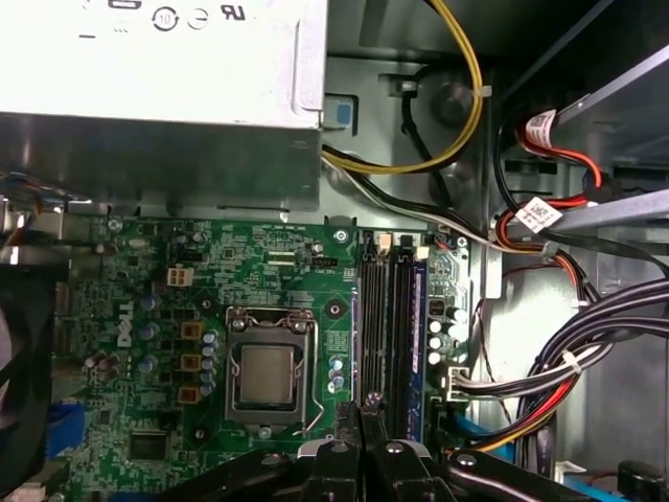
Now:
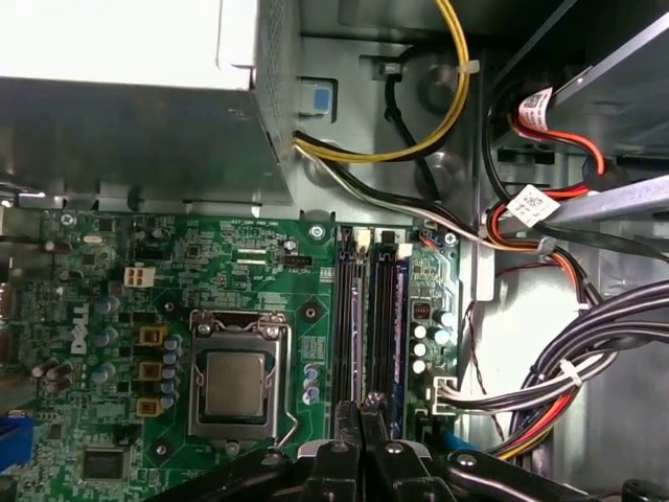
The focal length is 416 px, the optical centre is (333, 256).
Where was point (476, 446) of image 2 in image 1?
[485, 428]
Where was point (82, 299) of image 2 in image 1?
[127, 297]
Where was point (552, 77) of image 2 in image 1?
[555, 100]
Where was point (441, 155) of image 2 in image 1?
[453, 165]
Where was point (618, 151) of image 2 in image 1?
[614, 162]
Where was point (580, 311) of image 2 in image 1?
[580, 307]
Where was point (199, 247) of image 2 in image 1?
[233, 249]
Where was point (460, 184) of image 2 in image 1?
[470, 192]
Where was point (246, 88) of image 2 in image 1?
[316, 127]
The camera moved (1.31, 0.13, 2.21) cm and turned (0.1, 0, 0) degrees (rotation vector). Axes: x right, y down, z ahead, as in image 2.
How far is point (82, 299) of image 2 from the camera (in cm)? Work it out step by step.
Same point in image 1: (127, 297)
Lens distortion: small
Corrected for the turn = (127, 297) rotated by (-0.1, 0, 0) degrees = (127, 298)
Parallax in x = 127 − 82 = 45 px
Pixels from centre = 127 − 333 = -206 px
Depth = (focal length × move right − pixels from centre × move ahead) / parallax = (416 × 1.31 − (-206) × 2.21) / 45 = (544.96 − (-455.26)) / 45 = 1000.22 / 45 = 22.2 cm
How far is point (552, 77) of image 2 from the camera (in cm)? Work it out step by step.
Same point in image 1: (555, 100)
Lens distortion: small
Corrected for the turn = (555, 100) rotated by (-0.1, 0, 0) degrees = (555, 101)
Parallax in y = 101 − 77 = 24 px
Pixels from centre = 101 − 256 = -155 px
Depth = (focal length × move down − pixels from centre × move ahead) / parallax = (416 × 0.13 − (-155) × 2.21) / 24 = (54.08 − (-342.55)) / 24 = 396.63 / 24 = 16.5 cm
